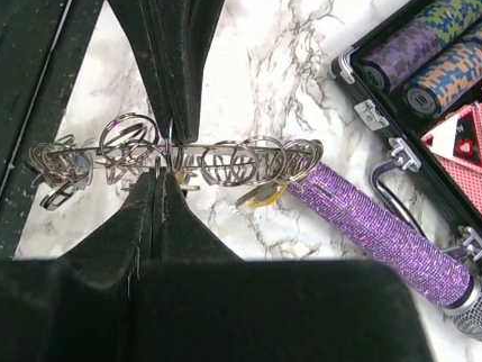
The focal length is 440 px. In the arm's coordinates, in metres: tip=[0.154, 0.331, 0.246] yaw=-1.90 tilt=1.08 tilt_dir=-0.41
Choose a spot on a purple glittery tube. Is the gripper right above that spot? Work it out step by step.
Purple glittery tube: pixel (390, 242)
Going straight down, the gripper lands at: (129, 203)
Gap right in the picture ≈ 0.212 m
Gap up in the picture ≈ -0.034 m
Picture right, in the arm's axes = (cos(yaw), sin(yaw)) = (cos(-1.90), sin(-1.90)) = (-0.323, -0.946)
Picture up, in the arm's axes = (-sin(yaw), cos(yaw)) = (0.946, -0.323)
Move = gap right × picture right + gap up × picture up = 0.212 × (-0.323, -0.946) + (-0.034) × (0.946, -0.323) = (-0.101, -0.190) m
Target = tip + move = (0.154, 0.331) + (-0.101, -0.190) = (0.053, 0.141) m
Length of the move = √((-0.101)² + (-0.190)²) = 0.215 m
Lined up (within 0.02 m)? 0.215 ≥ 0.02, so no
